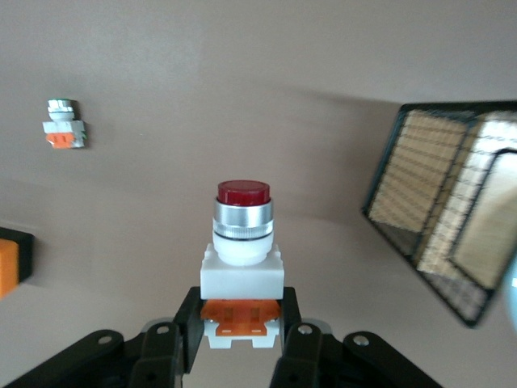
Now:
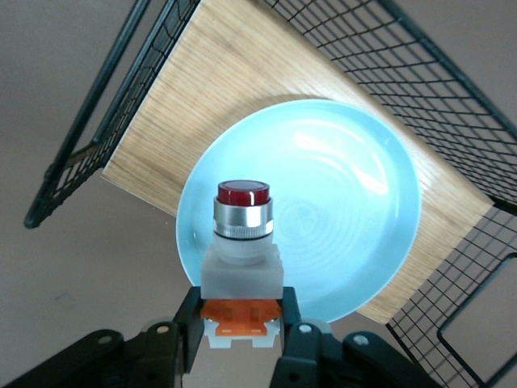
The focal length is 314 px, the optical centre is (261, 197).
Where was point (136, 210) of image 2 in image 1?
[370, 270]
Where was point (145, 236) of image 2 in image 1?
[379, 289]
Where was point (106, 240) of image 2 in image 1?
[350, 298]
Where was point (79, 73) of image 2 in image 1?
[316, 181]
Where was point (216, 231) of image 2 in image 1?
moved
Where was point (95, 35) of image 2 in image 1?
[324, 152]
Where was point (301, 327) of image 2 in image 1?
on the gripper
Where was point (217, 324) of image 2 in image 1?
moved
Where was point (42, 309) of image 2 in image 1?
hidden
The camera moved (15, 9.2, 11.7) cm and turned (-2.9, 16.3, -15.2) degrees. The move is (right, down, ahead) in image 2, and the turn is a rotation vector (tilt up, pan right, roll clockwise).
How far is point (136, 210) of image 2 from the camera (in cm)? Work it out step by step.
Same point in image 1: (370, 270)
Lens distortion: small
Corrected for the turn = (370, 270) rotated by (2.9, -16.3, 15.2) degrees = (258, 264)
Disparity in x = 258 − 136 = 122 px
Pixels from centre = 258 − 261 = -3 px
Depth = (focal length × move right − pixels from centre × move ahead) ÷ disparity = (314 × 15 − (-3) × 11.7) ÷ 122 = (4710 − (-35.1)) ÷ 122 = 4745.1 ÷ 122 = 38.9 cm
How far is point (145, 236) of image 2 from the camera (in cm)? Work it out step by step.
Same point in image 1: (379, 289)
Lens distortion: small
Corrected for the turn = (379, 289) rotated by (2.9, -16.3, 15.2) degrees = (261, 282)
Disparity in x = 261 − 145 = 116 px
Pixels from centre = 261 − 261 = 0 px
Depth = (focal length × move right − pixels from centre × move ahead) ÷ disparity = (314 × 15 − 0 × 11.7) ÷ 116 = (4710 − 0) ÷ 116 = 4710 ÷ 116 = 40.6 cm
